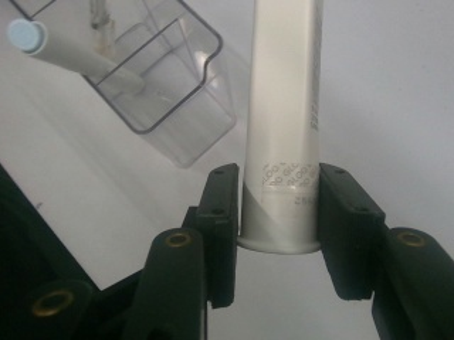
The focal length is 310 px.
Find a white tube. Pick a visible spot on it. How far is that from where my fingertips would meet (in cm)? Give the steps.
Where the fingertips would meet: at (268, 187), depth ≈ 11.2 cm
White tube: at (283, 143), depth ≈ 8.9 cm
Ahead = object depth − fingertip depth = 8.9 − 11.2 = -2.3 cm
Right of the fingertips ≈ 0.2 cm
Down from the fingertips ≈ -1.4 cm
Total distance = √(ahead² + right² + down²) = √((-2.3)² + 0.2² + (-1.4)²) = 2.7 cm
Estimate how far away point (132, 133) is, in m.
0.243
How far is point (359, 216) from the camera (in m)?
0.072
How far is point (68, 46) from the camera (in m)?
0.122
